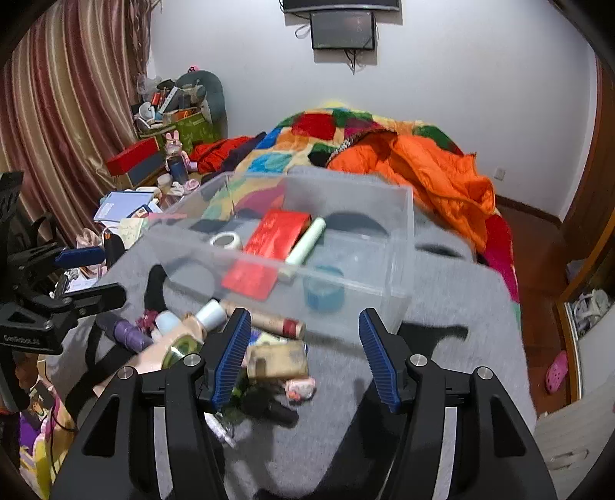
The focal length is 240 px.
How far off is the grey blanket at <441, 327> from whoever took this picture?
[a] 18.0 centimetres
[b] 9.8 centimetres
[a]
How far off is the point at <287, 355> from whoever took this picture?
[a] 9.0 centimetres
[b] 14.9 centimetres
[b]
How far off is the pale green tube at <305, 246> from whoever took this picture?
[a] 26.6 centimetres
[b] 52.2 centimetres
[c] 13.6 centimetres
[a]
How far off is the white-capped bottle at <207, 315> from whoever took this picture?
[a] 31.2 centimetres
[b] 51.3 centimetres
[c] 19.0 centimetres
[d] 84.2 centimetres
[c]
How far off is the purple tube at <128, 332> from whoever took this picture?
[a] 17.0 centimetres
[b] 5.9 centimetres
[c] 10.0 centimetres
[a]
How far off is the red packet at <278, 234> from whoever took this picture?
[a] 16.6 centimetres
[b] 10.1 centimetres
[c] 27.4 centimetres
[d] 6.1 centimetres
[c]
